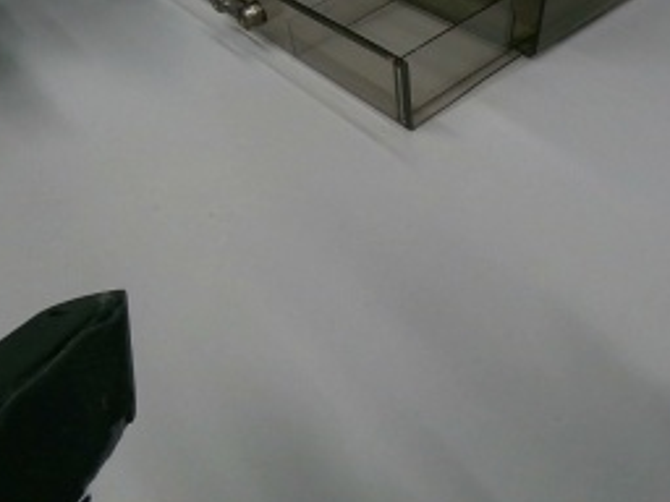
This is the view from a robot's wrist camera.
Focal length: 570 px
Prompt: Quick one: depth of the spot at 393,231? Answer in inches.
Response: Maybe 7.6 in.

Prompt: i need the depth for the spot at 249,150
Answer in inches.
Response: Maybe 9.1 in.

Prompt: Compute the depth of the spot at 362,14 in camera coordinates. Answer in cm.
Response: 28.7 cm.

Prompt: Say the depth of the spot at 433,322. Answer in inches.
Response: About 6.6 in.

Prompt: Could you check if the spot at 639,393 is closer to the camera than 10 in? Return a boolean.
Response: True

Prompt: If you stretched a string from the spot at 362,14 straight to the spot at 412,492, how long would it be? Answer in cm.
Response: Around 23.2 cm, point to point.

